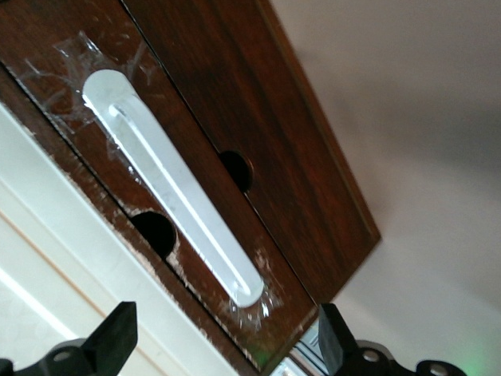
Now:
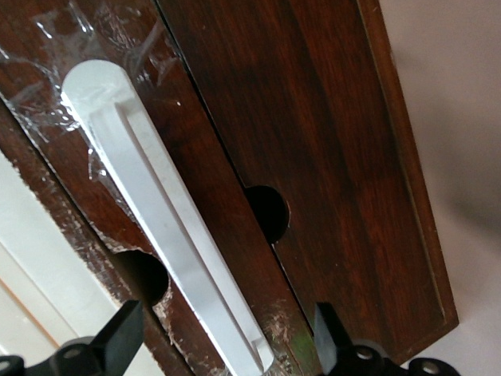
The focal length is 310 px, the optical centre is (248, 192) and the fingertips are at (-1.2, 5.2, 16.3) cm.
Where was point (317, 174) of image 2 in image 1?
[265, 137]
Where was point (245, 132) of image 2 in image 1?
[212, 113]
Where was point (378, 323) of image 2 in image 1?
[329, 244]
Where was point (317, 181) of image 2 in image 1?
[266, 143]
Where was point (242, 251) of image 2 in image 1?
[225, 202]
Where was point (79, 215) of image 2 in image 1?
[103, 188]
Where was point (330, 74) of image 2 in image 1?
[260, 69]
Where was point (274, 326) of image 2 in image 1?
[258, 260]
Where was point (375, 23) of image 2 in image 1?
[280, 34]
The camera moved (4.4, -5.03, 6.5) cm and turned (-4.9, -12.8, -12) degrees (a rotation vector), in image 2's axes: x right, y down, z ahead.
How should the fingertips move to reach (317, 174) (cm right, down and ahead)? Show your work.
Same point in image 1: (265, 137)
Lens distortion: small
Corrected for the turn = (265, 137) rotated by (4.9, 12.8, 12) degrees = (352, 119)
Shift in y = 119 - 174 = -55 px
Pixels from centre = 119 - 192 = -73 px
Depth = (focal length * move down - pixels from centre * move ahead) / shift = (310 * (-5.03) - (-73) * 6.5) / (-55) = (-1559.3 - (-474.5)) / (-55) = -1084.8 / (-55) = 19.7 cm
Right of the camera = (x - centre x) * depth / focal length = (317 - 248) * 19.7 / 310 = 4.4 cm
Down from the camera = (y - centre y) * depth / focal length = (174 - 192) * 19.7 / 310 = -1.1 cm
From the fingertips = (right, down, depth) - fingertips = (4.4, -1.1, 19.7) - (-1.2, 5.2, 16.3) = (5.6, -6.3, 3.4) cm
Would the fingertips close on that exact spot? no
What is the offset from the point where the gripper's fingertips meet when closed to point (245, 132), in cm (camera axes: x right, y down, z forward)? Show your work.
Same point in image 1: (212, 113)
Lens distortion: small
Corrected for the turn = (212, 113) rotated by (4.9, 12.8, 12) degrees = (302, 85)
Shift in x = 302 - 245 = 57 px
Pixels from centre = 302 - 248 = 54 px
Depth = (focal length * move right - pixels from centre * move ahead) / shift = (310 * 4.4 - 54 * 6.5) / 57 = (1364 - 351) / 57 = 1013 / 57 = 17.8 cm
Right of the camera = (x - centre x) * depth / focal length = (245 - 248) * 17.8 / 310 = -0.2 cm
Down from the camera = (y - centre y) * depth / focal length = (132 - 192) * 17.8 / 310 = -3.4 cm
From the fingertips = (right, down, depth) - fingertips = (-0.2, -3.4, 17.8) - (-1.2, 5.2, 16.3) = (1.0, -8.6, 1.5) cm
Would the fingertips close on that exact spot? no
